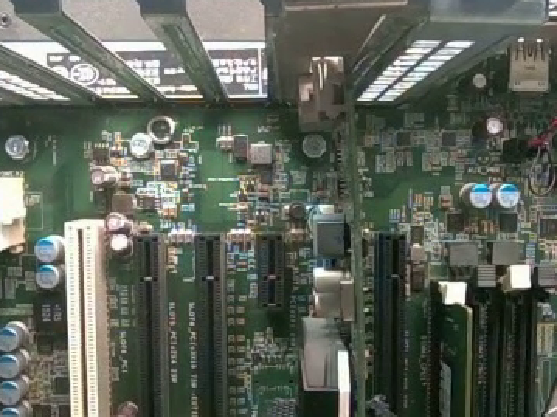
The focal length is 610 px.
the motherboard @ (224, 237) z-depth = 21.0 centimetres
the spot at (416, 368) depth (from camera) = 21.1 centimetres
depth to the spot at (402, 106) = 20.7 centimetres
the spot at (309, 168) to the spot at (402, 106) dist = 3.8 centimetres
